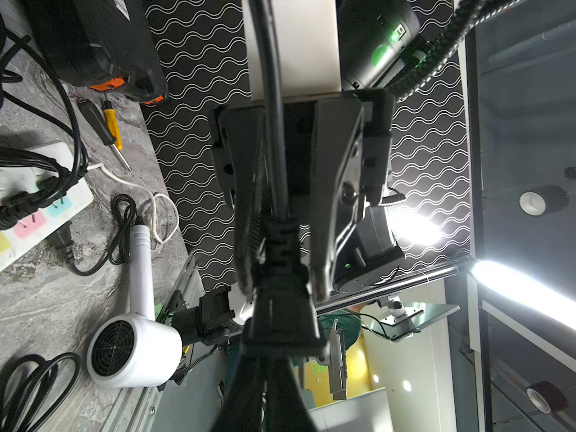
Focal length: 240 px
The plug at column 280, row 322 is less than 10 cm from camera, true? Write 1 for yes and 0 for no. 1
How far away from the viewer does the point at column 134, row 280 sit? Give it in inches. 14.1 in.
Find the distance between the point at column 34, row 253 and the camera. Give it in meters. 0.229 m.
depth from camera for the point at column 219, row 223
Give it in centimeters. 75.5 cm.
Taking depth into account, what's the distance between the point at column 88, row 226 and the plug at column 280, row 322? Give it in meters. 0.366 m.
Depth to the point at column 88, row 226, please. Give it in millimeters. 316 mm.
